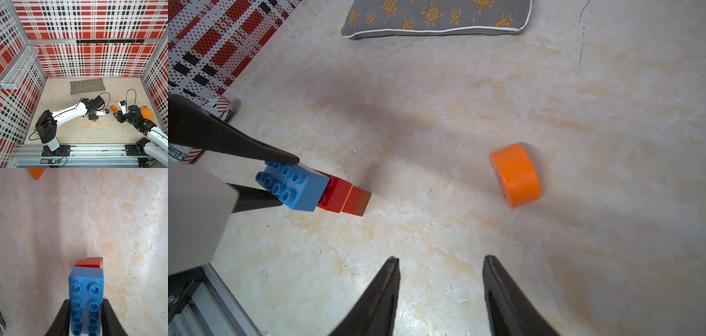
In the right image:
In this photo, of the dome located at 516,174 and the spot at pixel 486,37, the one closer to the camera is the dome located at 516,174.
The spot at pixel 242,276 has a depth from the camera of 11 inches.
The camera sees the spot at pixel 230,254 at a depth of 12 inches.
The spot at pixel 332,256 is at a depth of 10 inches.
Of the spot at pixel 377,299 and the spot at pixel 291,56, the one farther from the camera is the spot at pixel 291,56.
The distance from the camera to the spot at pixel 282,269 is 10 inches.
